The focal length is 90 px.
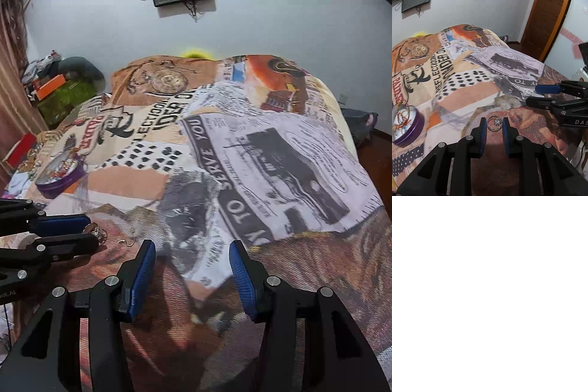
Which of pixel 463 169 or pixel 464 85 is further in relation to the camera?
pixel 464 85

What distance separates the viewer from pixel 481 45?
45.0 cm

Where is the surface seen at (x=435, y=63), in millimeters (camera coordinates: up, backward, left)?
(116, -259, 188)

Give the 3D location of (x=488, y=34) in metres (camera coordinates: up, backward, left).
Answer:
(0.453, -0.554, 0.015)

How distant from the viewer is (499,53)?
0.326 m

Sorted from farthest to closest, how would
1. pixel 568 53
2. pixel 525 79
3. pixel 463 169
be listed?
pixel 568 53, pixel 525 79, pixel 463 169

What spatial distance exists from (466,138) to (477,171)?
50 millimetres

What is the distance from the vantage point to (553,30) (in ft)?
2.245

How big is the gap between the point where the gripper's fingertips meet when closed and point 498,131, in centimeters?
1.5

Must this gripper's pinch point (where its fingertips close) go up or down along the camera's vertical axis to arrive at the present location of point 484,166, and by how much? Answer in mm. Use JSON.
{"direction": "down", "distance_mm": 47}

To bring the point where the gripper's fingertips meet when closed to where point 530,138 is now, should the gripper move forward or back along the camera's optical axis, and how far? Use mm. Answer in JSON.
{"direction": "back", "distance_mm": 25}

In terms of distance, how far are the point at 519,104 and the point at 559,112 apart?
0.080 m

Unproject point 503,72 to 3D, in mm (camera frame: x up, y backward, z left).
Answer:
(72, -252, -37)

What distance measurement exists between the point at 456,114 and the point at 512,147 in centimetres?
10.4

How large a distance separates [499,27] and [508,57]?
1.624 meters

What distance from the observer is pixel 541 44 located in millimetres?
1397

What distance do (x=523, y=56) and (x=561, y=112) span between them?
0.314m

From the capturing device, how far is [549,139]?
9.9cm

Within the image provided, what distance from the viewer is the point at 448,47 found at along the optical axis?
0.339 m

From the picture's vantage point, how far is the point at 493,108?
15.7cm

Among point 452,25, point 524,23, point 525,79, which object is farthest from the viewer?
point 524,23

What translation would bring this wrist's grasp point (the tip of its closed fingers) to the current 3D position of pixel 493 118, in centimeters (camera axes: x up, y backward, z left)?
(0.3, -1.0, 0.1)

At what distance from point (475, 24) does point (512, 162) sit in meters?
1.681

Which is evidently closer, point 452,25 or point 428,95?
point 428,95

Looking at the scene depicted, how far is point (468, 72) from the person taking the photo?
8.06 inches

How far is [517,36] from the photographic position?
178.1 centimetres

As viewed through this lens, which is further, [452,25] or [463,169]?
[452,25]
